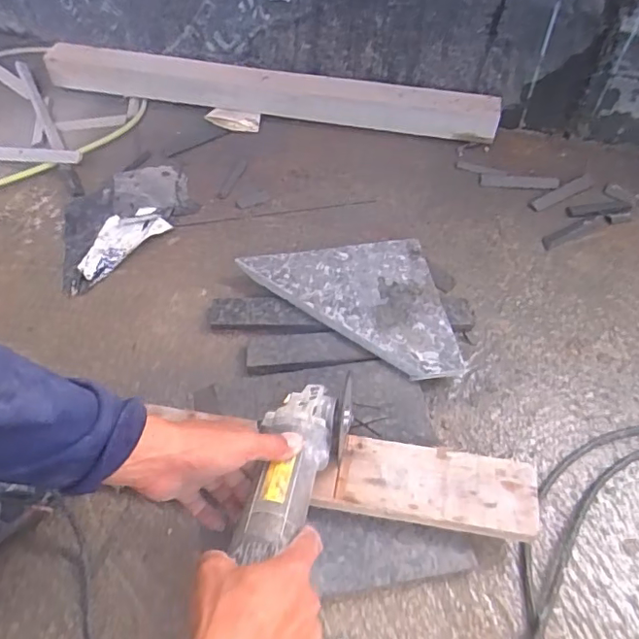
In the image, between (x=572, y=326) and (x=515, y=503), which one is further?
(x=572, y=326)

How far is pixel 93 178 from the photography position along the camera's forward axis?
93.9 cm

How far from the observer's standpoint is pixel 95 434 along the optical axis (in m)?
0.39

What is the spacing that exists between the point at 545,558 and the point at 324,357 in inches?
13.28

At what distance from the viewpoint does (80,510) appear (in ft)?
1.98

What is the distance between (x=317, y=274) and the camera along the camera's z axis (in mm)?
772

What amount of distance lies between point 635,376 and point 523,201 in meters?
0.35

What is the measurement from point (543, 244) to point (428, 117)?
0.32 metres

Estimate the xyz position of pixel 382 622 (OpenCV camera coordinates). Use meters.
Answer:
(0.062, 0.302, 0.543)

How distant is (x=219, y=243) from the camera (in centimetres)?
86.1

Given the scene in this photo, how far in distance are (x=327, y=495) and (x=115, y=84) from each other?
2.911 feet

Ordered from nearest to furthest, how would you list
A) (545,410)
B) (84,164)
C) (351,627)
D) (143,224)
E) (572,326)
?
(351,627) < (545,410) < (572,326) < (143,224) < (84,164)

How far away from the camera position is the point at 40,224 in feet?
2.89

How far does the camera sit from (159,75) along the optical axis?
3.322 feet

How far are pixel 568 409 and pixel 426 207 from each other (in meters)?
0.39

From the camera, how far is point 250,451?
1.539ft

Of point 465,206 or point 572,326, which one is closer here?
point 572,326

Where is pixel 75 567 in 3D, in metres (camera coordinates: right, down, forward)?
(-0.254, 0.258, 0.567)

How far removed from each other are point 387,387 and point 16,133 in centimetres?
84.3

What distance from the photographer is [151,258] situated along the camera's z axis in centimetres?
84.2

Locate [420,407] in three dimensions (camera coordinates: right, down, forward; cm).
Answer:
(12.3, 10.8, 66.8)

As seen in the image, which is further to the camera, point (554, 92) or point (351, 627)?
point (554, 92)

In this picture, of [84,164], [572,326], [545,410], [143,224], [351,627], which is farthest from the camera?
[84,164]
